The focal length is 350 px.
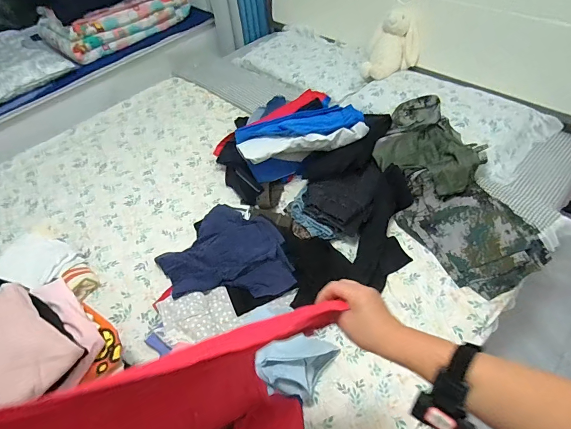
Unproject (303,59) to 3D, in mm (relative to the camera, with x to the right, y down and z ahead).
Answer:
(92, -781, 1778)

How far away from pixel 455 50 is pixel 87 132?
1.69m

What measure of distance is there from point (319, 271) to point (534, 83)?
1221 millimetres

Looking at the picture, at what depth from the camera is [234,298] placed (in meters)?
1.03

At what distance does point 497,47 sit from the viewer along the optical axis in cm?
144.5

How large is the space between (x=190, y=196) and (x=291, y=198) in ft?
1.24

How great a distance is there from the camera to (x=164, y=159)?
147.7 centimetres

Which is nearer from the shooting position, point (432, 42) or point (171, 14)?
point (432, 42)

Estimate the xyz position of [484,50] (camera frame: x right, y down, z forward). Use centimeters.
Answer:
(83.4, -68.7, 148.3)

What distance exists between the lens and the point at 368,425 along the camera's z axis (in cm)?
82.7

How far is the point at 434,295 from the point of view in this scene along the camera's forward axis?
100.4 cm

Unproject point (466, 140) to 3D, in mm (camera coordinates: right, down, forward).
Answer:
(694, -282, 1357)

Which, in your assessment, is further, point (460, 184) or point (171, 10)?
point (171, 10)

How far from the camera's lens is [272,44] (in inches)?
74.44

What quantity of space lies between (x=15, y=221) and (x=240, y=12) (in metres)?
1.61

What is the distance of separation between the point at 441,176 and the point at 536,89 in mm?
699

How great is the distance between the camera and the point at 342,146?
4.180ft

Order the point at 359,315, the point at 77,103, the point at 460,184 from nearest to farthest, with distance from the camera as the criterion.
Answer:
the point at 359,315 < the point at 460,184 < the point at 77,103

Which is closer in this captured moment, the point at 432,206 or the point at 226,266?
the point at 226,266

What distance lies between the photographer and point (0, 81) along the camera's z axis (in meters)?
1.60

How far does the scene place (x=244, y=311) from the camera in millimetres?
1016

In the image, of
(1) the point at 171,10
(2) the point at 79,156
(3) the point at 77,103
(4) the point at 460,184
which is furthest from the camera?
(1) the point at 171,10

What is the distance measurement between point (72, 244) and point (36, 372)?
62.2 centimetres
